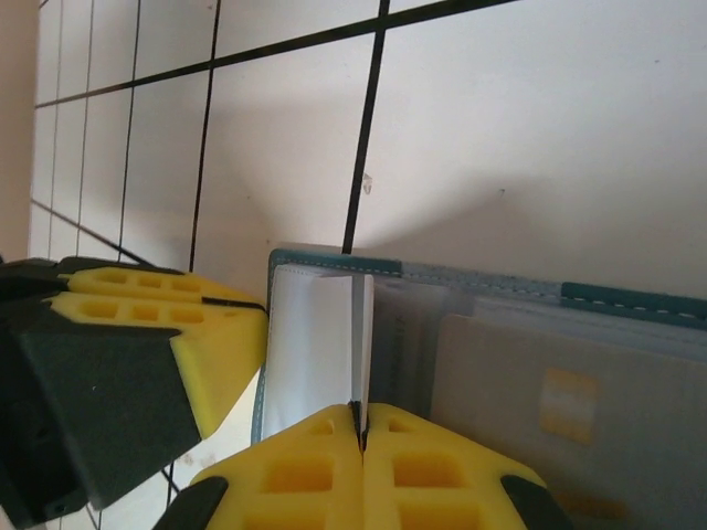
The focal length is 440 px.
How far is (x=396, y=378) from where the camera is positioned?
0.381ft

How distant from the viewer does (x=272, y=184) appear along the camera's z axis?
15.6 cm

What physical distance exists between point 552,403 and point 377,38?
0.339ft

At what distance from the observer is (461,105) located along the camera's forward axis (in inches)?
4.03

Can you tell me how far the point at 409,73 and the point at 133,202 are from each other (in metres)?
0.203

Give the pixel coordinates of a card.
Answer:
(362, 331)

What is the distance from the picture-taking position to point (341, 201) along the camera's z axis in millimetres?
131

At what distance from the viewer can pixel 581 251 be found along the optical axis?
8.4cm

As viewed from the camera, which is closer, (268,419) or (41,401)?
(41,401)

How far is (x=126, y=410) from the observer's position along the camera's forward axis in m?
0.116

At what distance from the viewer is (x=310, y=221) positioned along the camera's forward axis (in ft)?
0.461

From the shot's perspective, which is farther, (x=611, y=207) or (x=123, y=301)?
(x=123, y=301)

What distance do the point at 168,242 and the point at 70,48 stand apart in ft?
0.879

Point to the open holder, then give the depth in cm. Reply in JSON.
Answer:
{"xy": [331, 263], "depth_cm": 13.3}

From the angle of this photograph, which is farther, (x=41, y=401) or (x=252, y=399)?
(x=252, y=399)

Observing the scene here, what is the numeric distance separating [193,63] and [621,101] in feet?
0.605

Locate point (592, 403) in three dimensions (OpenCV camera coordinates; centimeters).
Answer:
(4.6, 2.5, 8.2)

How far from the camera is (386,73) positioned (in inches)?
4.68

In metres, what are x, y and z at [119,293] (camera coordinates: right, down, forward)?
(-0.074, 0.007, 0.138)
